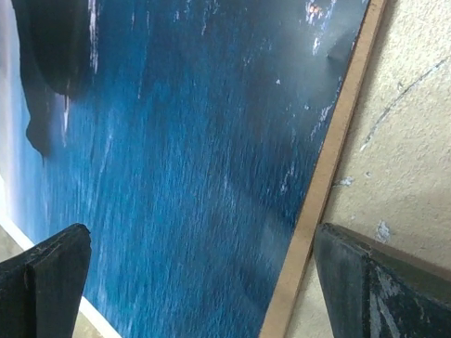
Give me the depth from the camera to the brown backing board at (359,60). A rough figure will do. About 13 centimeters
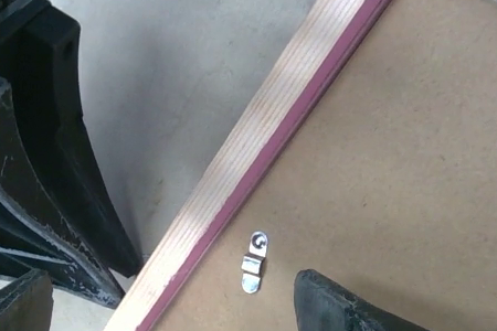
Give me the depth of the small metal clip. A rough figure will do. About 19 centimeters
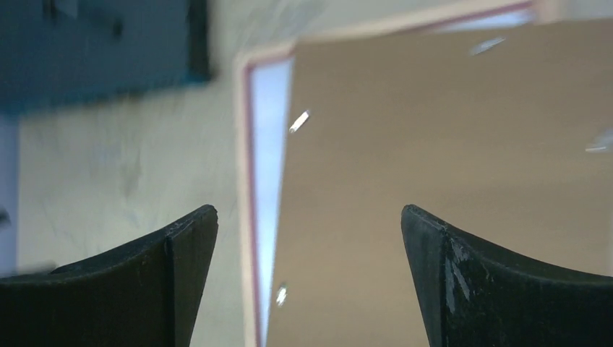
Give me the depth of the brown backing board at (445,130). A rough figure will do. About 32 centimeters
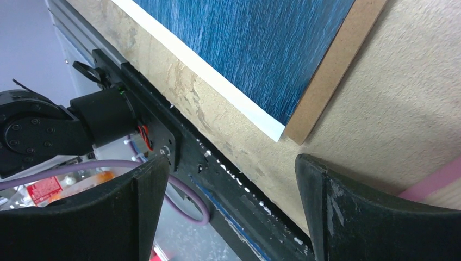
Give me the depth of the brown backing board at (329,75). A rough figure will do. About 11 centimeters
